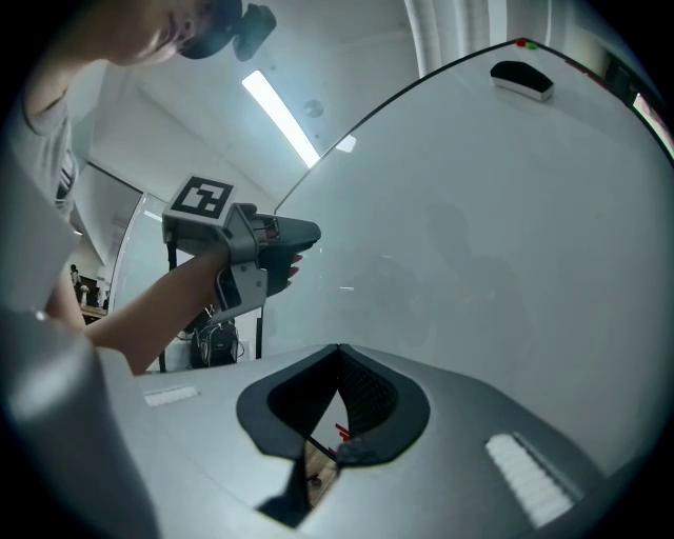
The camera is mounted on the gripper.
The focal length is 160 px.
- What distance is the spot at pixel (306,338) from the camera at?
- Its depth is about 38.2 centimeters.
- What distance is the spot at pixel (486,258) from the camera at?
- Its depth is about 15.2 centimeters.
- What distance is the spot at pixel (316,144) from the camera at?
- Its depth is about 188.1 centimeters.
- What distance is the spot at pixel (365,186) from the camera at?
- Its depth is about 32.6 centimeters.
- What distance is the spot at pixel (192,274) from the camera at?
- Its depth is about 12.6 centimeters.
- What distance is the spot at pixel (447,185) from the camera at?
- Its depth is about 19.8 centimeters.
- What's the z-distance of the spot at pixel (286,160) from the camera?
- Maybe 217.0 centimeters.
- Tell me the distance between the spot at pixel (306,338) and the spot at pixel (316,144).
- Around 241.8 centimeters.
